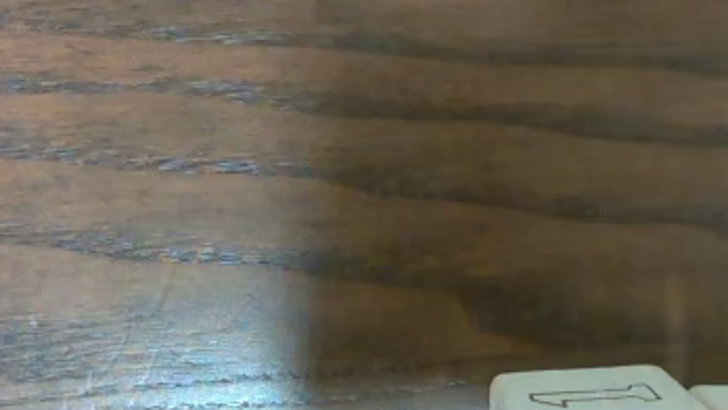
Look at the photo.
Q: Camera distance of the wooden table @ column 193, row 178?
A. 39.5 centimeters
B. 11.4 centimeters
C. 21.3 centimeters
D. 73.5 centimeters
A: B. 11.4 centimeters
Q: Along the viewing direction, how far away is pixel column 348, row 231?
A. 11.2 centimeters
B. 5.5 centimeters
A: A. 11.2 centimeters
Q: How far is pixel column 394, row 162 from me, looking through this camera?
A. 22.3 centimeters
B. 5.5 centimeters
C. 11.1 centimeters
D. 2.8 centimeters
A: C. 11.1 centimeters
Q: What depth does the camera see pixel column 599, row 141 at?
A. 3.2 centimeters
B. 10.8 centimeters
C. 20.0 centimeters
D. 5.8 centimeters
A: B. 10.8 centimeters
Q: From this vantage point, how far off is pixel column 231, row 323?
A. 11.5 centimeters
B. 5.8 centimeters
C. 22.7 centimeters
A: A. 11.5 centimeters
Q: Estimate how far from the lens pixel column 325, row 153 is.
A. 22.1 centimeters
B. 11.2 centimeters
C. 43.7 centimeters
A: B. 11.2 centimeters
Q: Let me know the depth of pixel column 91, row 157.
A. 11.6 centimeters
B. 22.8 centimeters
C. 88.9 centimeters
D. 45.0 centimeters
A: A. 11.6 centimeters
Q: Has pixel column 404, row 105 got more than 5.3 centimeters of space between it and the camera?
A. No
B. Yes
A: B. Yes
